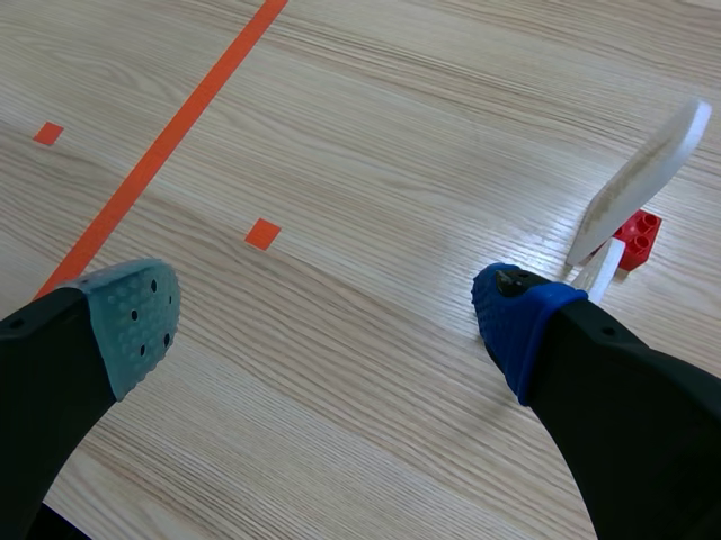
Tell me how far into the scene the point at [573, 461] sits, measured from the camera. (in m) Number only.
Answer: 0.089
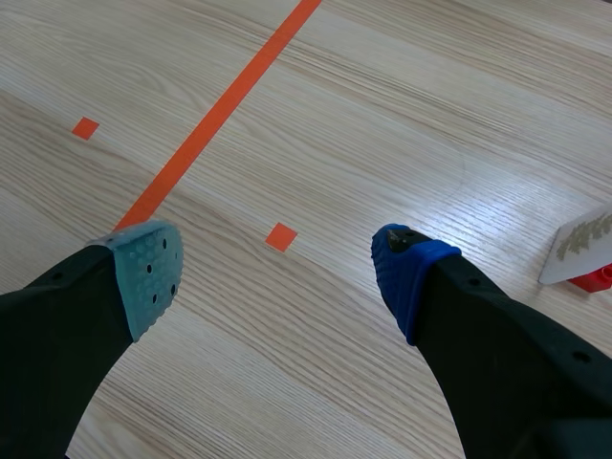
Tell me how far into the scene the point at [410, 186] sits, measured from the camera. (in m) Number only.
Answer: 0.328
